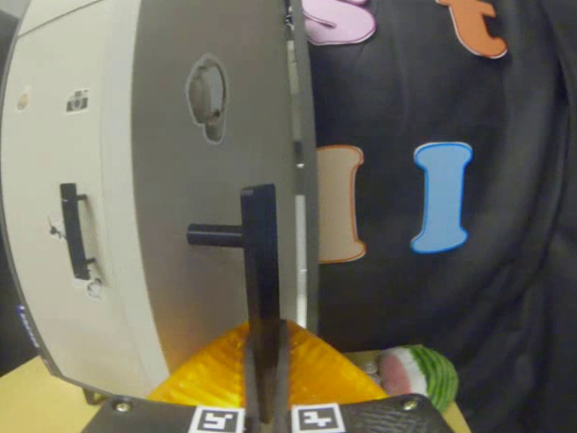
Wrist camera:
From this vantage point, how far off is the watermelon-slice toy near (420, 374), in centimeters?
52.0
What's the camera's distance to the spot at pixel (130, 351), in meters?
0.406
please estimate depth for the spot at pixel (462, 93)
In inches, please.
25.2
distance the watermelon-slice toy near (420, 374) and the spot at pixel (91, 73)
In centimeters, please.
84.8
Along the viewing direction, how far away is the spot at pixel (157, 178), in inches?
4.6
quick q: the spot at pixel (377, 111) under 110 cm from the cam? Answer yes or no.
Yes.
